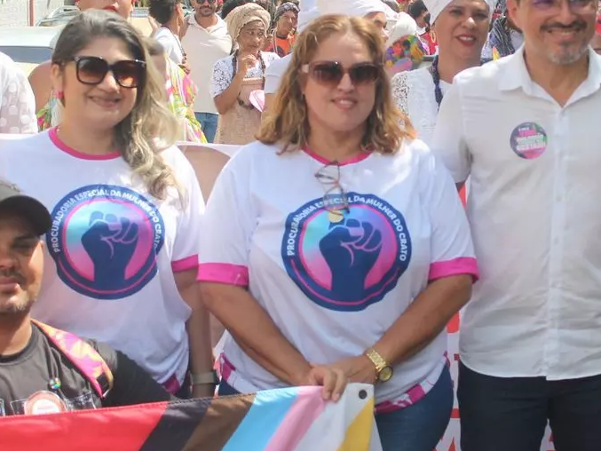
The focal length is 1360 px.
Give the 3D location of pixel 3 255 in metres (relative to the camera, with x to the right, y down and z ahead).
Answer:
(-0.70, 0.07, 3.33)

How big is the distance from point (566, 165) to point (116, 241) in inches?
47.7

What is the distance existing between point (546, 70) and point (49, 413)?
160cm

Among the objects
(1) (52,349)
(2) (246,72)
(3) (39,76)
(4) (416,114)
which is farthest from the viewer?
(2) (246,72)

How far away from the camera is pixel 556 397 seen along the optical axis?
12.3 ft

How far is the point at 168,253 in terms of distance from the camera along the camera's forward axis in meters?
3.71

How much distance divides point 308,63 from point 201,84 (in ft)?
29.3

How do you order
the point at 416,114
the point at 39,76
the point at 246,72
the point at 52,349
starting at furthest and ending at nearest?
the point at 246,72
the point at 39,76
the point at 416,114
the point at 52,349

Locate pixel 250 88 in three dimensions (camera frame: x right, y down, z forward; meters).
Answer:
(-0.33, -0.93, 9.28)

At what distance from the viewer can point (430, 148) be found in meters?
3.78

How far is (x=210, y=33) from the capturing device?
12.7m

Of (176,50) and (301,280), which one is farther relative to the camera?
(176,50)

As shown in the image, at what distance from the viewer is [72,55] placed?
374cm

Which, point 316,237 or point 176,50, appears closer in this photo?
point 316,237

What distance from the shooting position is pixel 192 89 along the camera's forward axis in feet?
22.0

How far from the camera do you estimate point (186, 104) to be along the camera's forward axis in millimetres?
6461

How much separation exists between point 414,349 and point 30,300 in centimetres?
96

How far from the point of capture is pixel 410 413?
3618 mm

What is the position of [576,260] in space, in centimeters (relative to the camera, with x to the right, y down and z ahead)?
(75, 10, 364)

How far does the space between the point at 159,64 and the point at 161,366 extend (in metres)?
0.90

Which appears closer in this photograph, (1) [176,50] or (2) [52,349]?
(2) [52,349]

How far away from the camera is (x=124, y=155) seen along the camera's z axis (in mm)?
3724

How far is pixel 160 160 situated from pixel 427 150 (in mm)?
725
